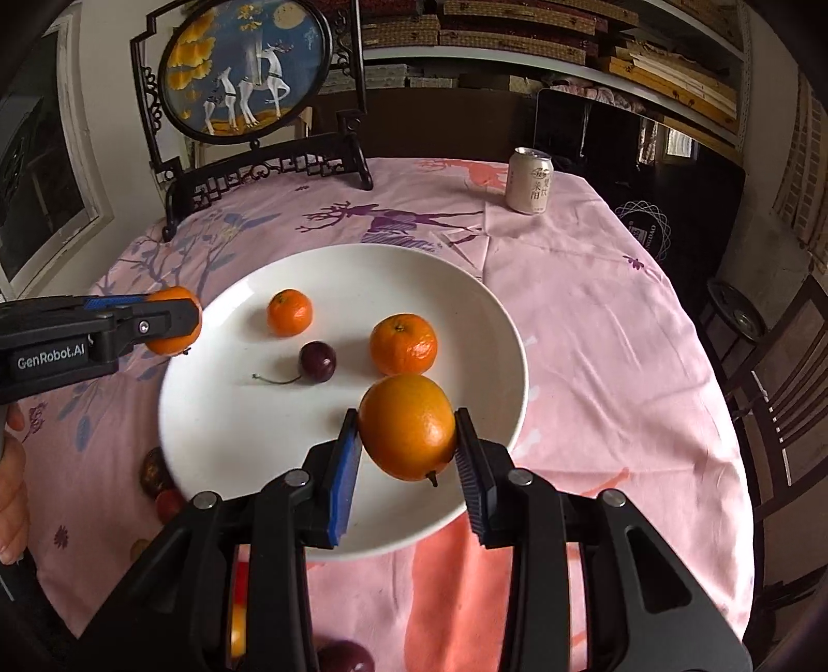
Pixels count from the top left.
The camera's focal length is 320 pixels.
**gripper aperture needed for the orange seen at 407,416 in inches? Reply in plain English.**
About 1.4 inches.

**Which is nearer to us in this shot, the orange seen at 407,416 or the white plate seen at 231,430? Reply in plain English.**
The nearer one is the orange.

